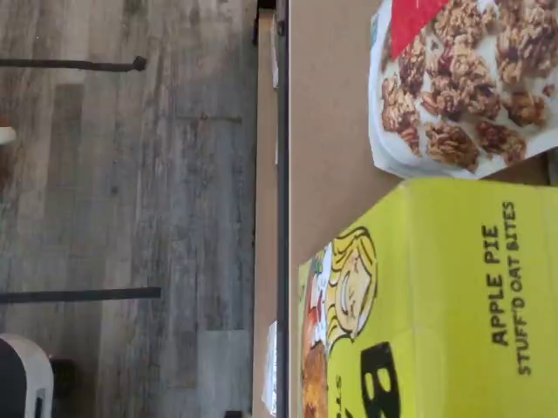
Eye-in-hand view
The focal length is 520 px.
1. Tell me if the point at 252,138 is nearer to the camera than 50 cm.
no
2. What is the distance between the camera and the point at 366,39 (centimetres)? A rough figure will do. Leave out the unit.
31
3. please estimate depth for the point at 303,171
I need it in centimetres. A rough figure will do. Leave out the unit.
29
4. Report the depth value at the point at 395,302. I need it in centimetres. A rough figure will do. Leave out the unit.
13
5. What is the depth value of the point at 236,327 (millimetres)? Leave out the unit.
977
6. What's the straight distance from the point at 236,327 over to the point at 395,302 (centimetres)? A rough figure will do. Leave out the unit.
87
